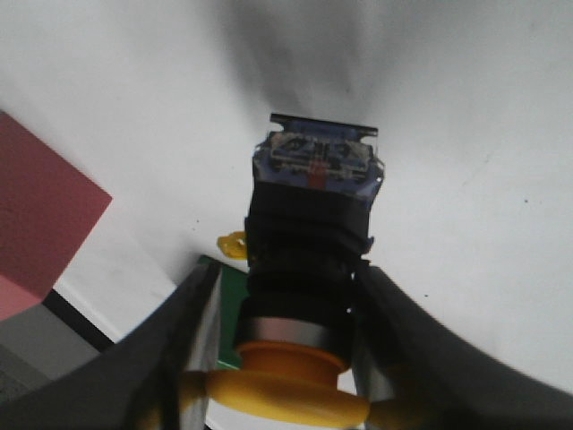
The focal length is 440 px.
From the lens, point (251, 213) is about 0.112 m away.
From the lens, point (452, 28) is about 0.126 m away.
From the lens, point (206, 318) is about 0.100 m away.
